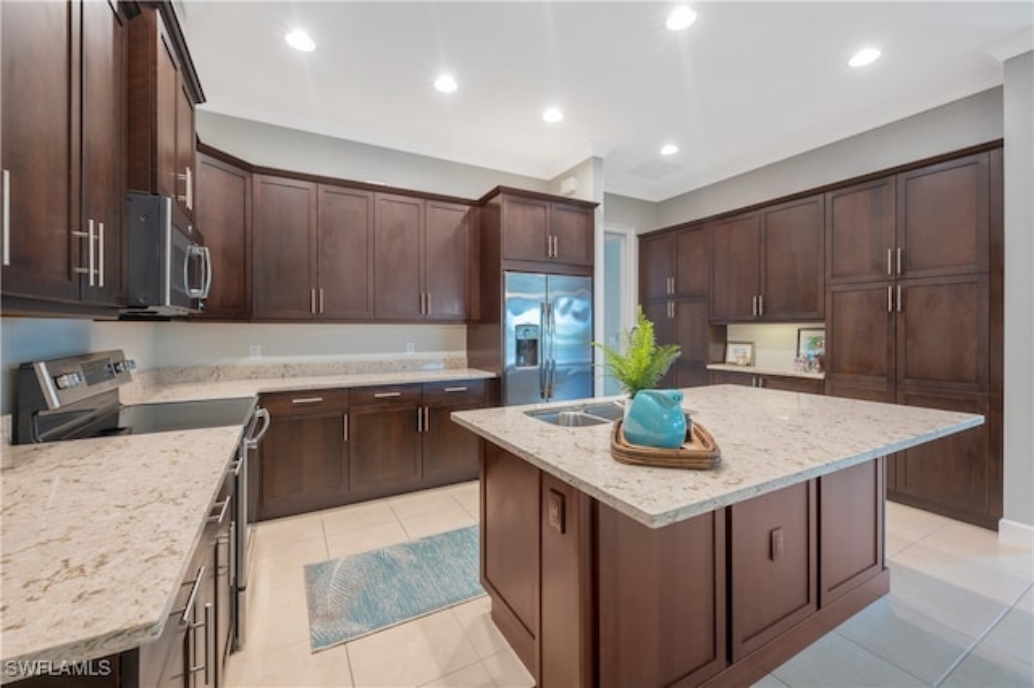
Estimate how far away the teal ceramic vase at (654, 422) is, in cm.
131.1
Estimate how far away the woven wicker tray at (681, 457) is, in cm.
124.7
